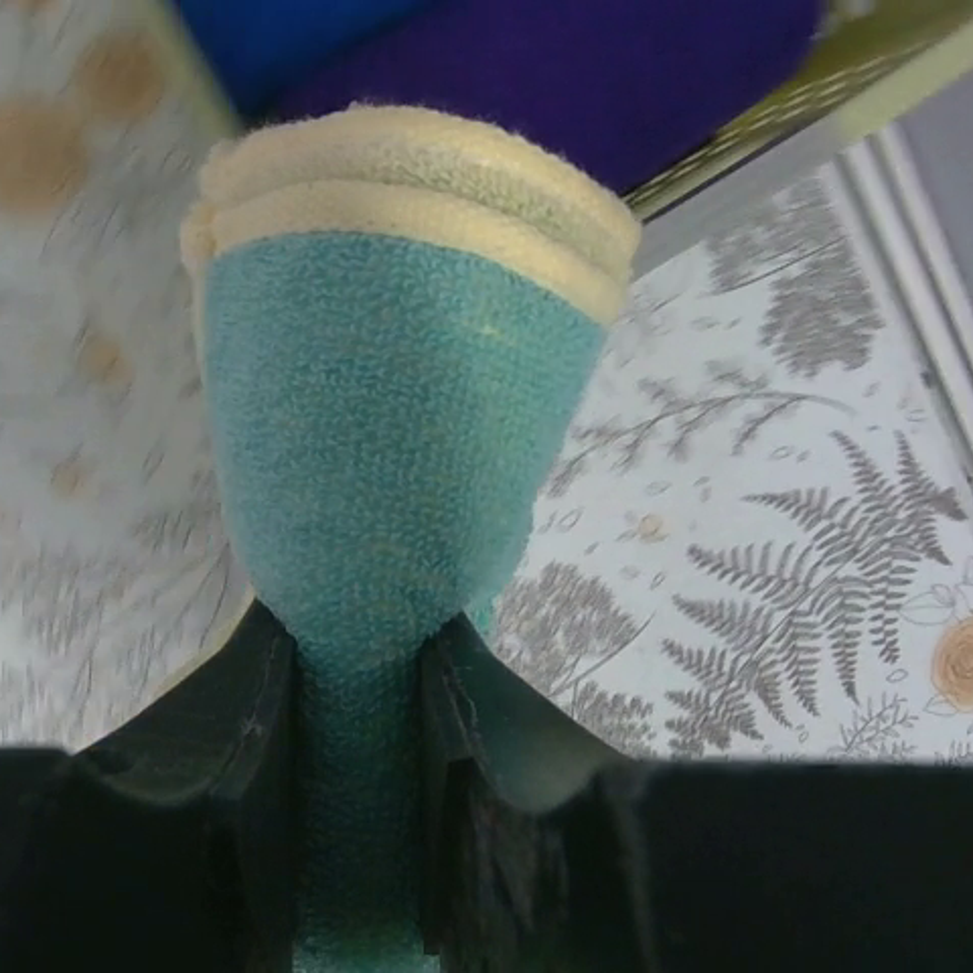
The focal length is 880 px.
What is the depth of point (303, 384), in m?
0.108
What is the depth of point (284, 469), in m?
0.111
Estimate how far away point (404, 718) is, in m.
0.112
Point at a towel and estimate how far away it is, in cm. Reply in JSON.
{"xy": [607, 76], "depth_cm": 24.0}
